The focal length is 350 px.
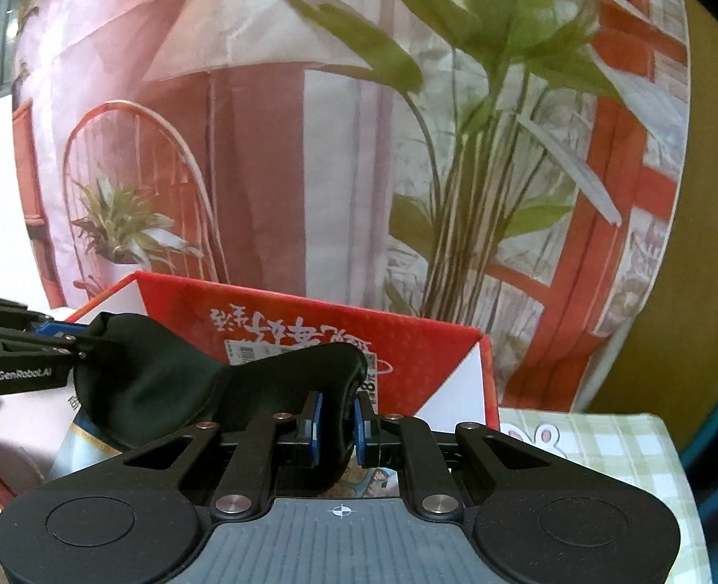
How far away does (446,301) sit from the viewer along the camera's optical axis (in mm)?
407

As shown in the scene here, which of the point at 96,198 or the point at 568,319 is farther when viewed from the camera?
the point at 96,198

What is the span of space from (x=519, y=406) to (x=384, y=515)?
0.443m

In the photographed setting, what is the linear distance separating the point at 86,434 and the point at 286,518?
0.229m

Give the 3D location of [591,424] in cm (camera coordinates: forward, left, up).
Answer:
(31.2, -26.7, -14.3)

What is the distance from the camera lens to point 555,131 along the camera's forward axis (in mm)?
268

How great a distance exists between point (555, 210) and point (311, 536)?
0.352 meters

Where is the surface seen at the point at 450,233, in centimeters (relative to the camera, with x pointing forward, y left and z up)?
(36.0, -9.7, 6.3)

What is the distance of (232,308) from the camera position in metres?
0.264

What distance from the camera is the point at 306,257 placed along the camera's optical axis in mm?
412

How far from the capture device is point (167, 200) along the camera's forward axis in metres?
0.394

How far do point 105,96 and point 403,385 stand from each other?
1.786ft

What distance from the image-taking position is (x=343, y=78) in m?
0.294

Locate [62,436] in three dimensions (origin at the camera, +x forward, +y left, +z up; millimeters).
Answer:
(173, 220, -104)

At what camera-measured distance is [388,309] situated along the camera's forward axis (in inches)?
17.02

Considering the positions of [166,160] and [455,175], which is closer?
[455,175]

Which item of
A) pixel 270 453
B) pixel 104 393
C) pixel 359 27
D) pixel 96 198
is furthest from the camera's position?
pixel 96 198

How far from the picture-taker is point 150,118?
34.3 cm

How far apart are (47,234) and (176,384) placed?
0.727 metres

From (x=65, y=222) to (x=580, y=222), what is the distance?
0.832 meters

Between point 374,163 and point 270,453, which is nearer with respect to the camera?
point 270,453

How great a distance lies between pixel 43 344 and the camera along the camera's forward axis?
0.444 ft

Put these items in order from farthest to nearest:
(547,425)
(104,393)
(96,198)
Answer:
(96,198), (547,425), (104,393)
